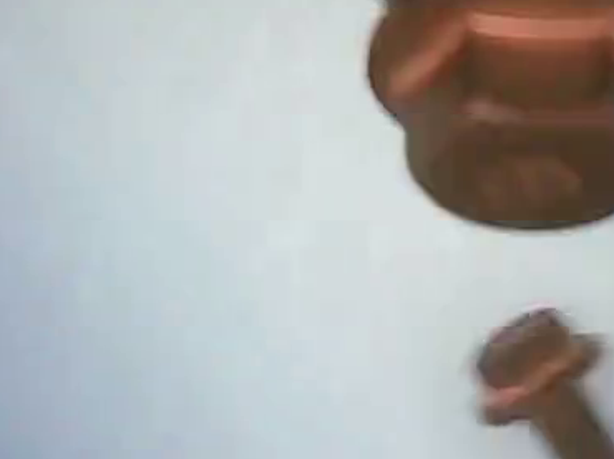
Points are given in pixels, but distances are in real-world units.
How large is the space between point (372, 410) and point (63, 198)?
0.13 metres

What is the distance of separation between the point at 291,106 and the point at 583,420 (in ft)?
0.43

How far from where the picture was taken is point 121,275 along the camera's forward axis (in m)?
0.27

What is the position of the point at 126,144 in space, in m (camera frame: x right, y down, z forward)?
(-0.062, -0.029, 0.260)

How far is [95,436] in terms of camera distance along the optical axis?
11.29 inches

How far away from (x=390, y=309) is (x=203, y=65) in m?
0.10

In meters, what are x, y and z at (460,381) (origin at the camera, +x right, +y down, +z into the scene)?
(0.050, 0.050, 0.247)

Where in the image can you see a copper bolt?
(530,95)

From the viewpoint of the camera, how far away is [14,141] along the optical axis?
271mm

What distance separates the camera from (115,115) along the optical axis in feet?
0.85

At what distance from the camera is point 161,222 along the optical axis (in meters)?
0.26

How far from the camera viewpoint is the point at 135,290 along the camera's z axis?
0.27 metres

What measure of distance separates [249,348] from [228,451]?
3.9 cm

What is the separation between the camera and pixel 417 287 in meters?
0.24

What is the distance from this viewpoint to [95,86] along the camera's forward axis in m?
0.26
